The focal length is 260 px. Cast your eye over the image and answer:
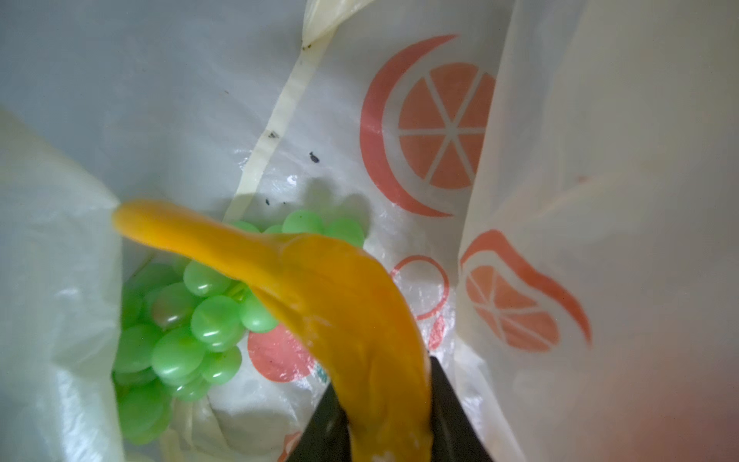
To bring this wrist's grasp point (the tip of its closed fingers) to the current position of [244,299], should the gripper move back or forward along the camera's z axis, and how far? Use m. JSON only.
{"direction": "forward", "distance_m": 0.019}

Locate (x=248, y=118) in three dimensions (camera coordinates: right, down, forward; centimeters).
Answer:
(-6.4, -4.7, 12.1)

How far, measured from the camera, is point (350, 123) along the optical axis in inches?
4.50

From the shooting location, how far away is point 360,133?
0.11 m

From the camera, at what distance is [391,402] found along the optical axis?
0.07m

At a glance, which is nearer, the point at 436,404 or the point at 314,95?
the point at 436,404

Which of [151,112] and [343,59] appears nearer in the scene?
[343,59]

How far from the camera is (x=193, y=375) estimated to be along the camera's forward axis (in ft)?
0.40

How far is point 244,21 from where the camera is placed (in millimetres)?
112

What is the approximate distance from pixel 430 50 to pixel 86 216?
0.12 metres

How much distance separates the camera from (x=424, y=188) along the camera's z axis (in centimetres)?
11.6

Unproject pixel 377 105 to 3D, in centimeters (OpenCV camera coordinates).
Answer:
(-0.3, -4.7, 11.1)

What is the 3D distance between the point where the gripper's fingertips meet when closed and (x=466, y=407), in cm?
6.6

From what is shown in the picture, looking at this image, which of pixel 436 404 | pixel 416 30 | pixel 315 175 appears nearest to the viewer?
pixel 436 404

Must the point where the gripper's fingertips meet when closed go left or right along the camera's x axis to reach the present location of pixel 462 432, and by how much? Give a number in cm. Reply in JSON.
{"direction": "right", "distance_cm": 1.9}

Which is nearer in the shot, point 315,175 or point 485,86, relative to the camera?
point 485,86

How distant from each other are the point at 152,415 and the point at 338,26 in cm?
18.7

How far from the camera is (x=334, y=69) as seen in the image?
0.11 metres

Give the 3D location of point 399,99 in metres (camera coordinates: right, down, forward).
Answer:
(0.006, -0.049, 0.109)

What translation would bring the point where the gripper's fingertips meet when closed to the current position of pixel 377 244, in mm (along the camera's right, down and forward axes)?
(-2, -41, 32)

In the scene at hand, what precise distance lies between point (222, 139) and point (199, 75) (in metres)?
0.03

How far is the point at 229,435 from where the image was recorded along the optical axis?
180 mm

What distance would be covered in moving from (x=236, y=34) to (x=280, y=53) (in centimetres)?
2.2

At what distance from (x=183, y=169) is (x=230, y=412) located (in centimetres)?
15.2

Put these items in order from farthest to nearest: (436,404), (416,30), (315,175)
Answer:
(315,175) > (416,30) > (436,404)

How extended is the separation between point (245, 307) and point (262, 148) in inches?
2.71

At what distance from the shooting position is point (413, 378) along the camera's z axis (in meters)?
0.07
